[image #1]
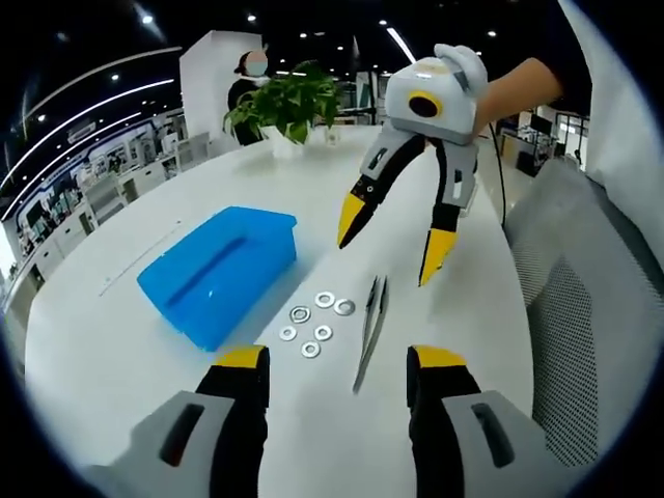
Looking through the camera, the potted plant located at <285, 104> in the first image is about 52.3cm away.
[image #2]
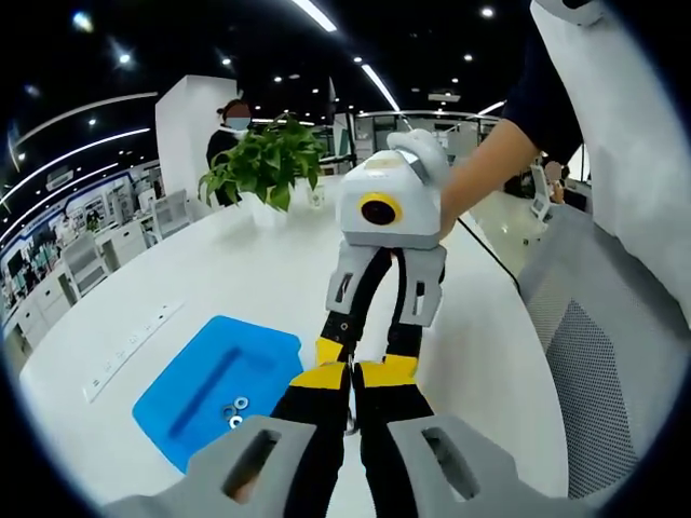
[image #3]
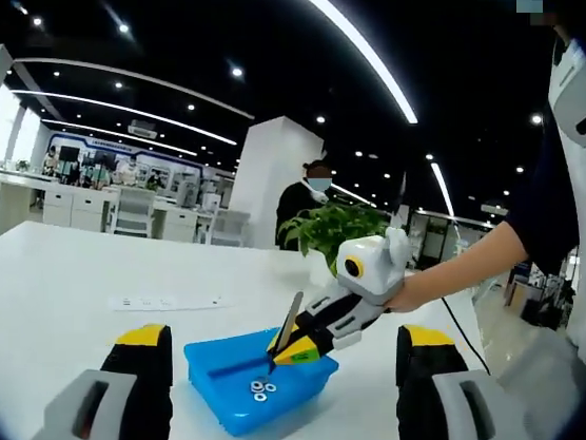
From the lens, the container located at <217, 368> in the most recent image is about 23.4cm away.
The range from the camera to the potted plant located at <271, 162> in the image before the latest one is 49.7cm.
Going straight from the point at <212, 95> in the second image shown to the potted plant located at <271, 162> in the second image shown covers 324.7cm.
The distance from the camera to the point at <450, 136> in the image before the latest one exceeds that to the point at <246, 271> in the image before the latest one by 436.8cm.
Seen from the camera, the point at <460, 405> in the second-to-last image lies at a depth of 16.2cm.
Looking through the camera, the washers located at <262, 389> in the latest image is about 22.0cm away.
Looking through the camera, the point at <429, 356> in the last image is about 6.6cm away.
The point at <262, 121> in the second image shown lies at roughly 414.2cm from the camera.
